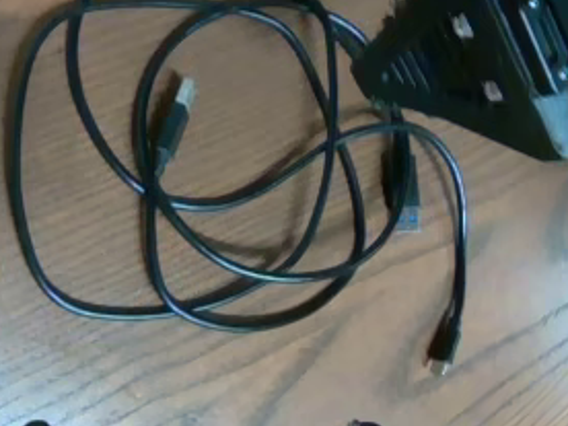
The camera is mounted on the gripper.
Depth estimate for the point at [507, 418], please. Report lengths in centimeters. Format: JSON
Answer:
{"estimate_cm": 38.1}
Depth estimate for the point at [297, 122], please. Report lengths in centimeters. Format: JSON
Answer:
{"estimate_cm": 32.9}
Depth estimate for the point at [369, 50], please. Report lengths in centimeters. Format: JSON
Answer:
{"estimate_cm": 23.3}
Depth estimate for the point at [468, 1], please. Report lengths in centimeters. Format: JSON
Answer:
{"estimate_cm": 18.4}
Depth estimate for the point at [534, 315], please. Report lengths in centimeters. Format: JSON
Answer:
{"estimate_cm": 39.9}
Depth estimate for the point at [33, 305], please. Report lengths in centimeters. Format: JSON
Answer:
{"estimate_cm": 25.5}
